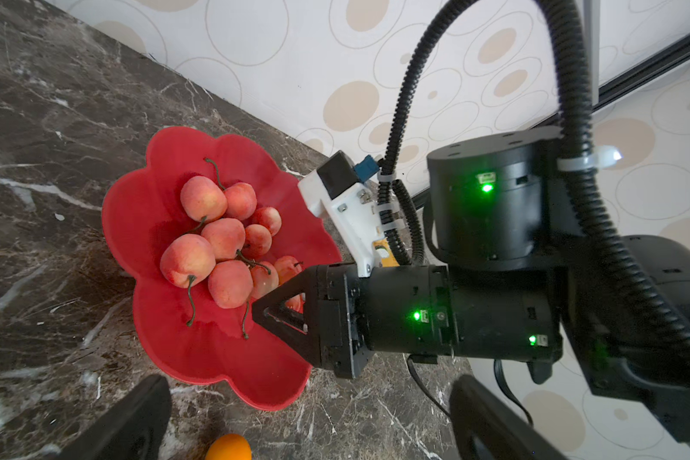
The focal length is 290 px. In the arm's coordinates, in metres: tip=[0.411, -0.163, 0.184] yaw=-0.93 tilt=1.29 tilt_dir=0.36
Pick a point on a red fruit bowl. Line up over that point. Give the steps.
Red fruit bowl: pixel (205, 352)
Going straight down, the gripper lands at: (126, 440)
Offset right in the image: about 0.029 m
Offset up in the image: about 0.052 m
Image right, in the arm's axes = (cos(yaw), sin(yaw)) = (cos(-0.93), sin(-0.93)) = (0.598, -0.802)
Image up, in the arm's axes = (-sin(yaw), cos(yaw)) = (0.802, 0.598)
Move = offset right * image right + offset up * image up = 0.029 * (0.598, -0.802) + 0.052 * (0.802, 0.598) = (0.059, 0.008) m
New position = tip + move = (0.411, -0.163) + (0.059, 0.008) = (0.470, -0.155) m
Length of the move = sqrt(0.059^2 + 0.008^2) = 0.060 m
Lined up before moving (within 0.02 m)? 0.060 >= 0.02, so no
